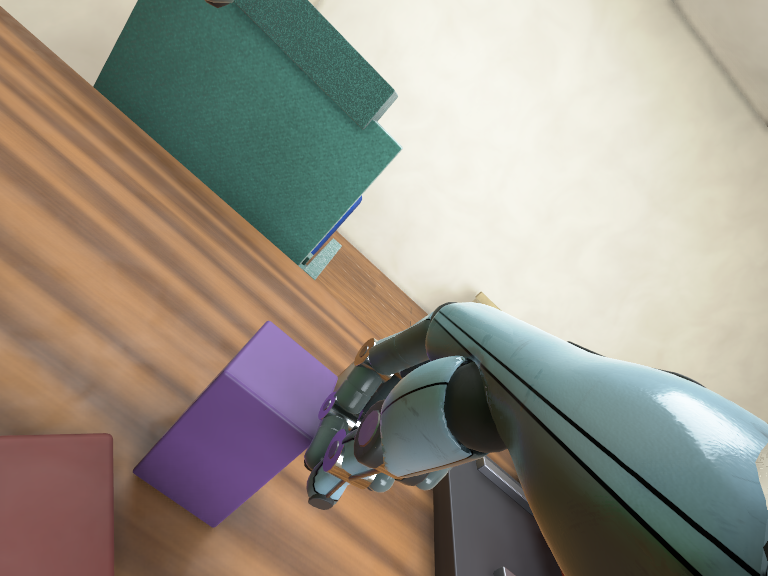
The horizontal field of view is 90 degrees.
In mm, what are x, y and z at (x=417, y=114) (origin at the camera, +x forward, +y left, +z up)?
(2791, -242, 1255)

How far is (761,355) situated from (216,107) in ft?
14.170

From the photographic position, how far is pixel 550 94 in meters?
2.662

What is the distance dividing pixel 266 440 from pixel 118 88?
0.643 meters

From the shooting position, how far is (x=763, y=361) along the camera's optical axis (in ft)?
10.462

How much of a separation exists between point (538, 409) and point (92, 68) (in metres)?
2.069

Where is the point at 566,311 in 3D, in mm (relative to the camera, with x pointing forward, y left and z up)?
(3207, -1517, -195)

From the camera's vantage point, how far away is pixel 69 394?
22.9 centimetres

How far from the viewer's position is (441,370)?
111 millimetres

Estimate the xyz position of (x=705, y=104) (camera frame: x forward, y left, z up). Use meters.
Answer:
(2.592, -2.159, 1.232)

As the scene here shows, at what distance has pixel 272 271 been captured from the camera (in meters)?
0.492

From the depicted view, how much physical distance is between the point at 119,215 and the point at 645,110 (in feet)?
10.702

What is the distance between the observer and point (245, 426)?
0.661 feet

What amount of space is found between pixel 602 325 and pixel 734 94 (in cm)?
179.7

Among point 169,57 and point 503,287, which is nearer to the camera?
point 169,57

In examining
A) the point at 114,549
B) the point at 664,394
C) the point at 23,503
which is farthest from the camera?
the point at 114,549

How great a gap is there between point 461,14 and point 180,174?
9.033 ft

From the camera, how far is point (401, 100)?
276.9cm

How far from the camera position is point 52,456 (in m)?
0.189

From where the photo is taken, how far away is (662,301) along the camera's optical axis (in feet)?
10.158

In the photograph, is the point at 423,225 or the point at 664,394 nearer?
the point at 664,394

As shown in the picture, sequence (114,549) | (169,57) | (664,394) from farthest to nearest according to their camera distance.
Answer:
1. (169,57)
2. (114,549)
3. (664,394)

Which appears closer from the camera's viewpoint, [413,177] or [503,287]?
[413,177]
